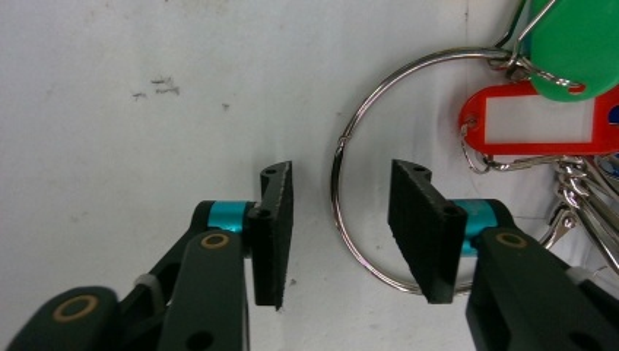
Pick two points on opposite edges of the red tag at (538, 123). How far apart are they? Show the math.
Actual size: about 1.8 cm
Edges: (538, 94), (538, 154)
Apparent size = 154 - 94 = 60 px
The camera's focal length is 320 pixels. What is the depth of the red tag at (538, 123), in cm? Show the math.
Depth = focal length * actual size / apparent size = 320 * 1.8 / 60 = 9.6 cm
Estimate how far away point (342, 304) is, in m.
0.125
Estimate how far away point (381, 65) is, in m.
0.104
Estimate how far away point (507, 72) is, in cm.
10.2
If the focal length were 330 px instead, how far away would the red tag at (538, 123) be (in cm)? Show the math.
Depth = focal length * actual size / apparent size = 330 * 1.8 / 60 = 9.9 cm
